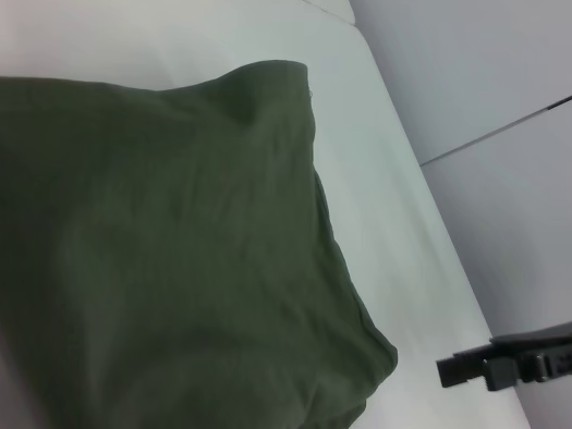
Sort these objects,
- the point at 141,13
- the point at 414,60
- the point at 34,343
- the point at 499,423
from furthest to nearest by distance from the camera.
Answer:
the point at 414,60 > the point at 499,423 > the point at 141,13 > the point at 34,343

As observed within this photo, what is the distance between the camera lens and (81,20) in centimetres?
37.1

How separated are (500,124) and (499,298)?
213 mm

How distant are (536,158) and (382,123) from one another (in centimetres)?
18.5

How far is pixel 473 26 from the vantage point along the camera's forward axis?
31.75 inches

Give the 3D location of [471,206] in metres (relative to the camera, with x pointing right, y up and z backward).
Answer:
(0.229, 0.010, -0.834)

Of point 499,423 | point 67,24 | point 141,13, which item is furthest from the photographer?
point 499,423

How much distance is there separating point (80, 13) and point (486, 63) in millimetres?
563

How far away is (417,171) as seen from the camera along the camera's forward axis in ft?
2.71

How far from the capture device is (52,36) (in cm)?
34.5

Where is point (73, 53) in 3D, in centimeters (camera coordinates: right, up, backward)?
(-11.4, 8.6, -35.4)

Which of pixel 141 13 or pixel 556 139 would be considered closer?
pixel 141 13

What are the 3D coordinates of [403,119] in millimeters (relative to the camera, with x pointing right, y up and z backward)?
(150, 122, -858)

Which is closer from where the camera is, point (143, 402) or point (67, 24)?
point (143, 402)

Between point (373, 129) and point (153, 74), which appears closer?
point (153, 74)

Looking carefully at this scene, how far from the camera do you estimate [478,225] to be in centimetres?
83.3

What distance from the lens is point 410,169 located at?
31.62 inches

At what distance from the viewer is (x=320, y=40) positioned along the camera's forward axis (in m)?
0.71

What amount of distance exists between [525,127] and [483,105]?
0.06m

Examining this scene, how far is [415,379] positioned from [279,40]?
0.32 m

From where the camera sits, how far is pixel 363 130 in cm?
71.4

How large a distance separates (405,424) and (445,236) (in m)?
0.33

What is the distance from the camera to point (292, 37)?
0.64 m
